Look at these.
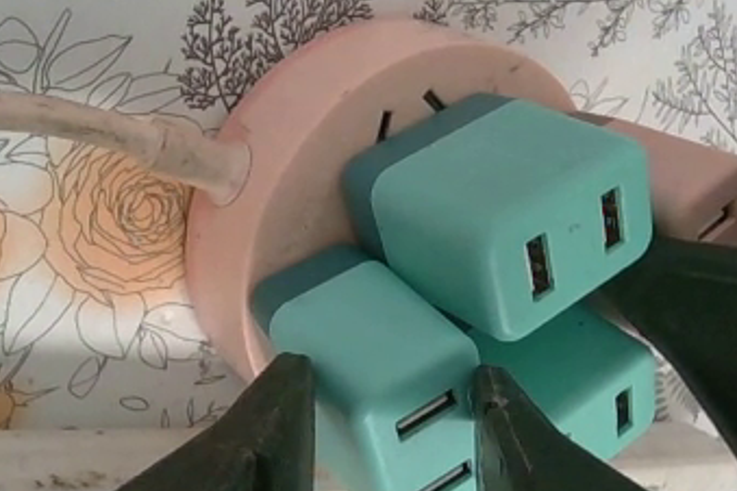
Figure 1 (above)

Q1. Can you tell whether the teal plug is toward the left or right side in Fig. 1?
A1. right

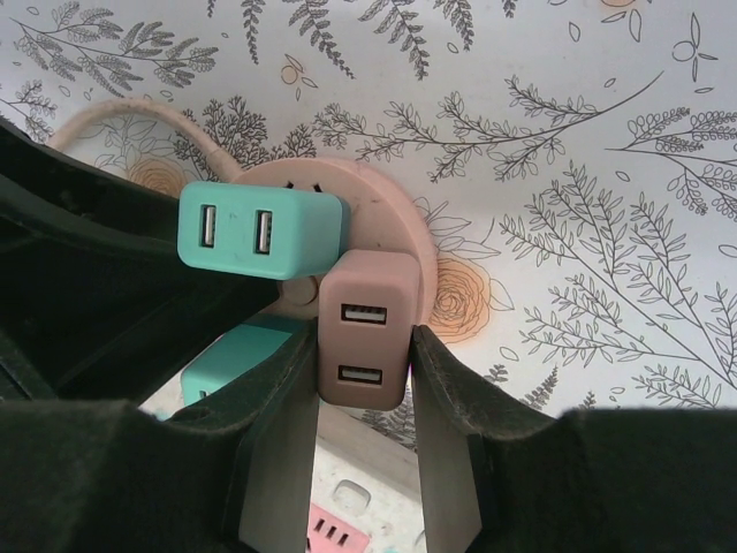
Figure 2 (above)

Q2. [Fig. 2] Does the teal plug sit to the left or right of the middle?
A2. left

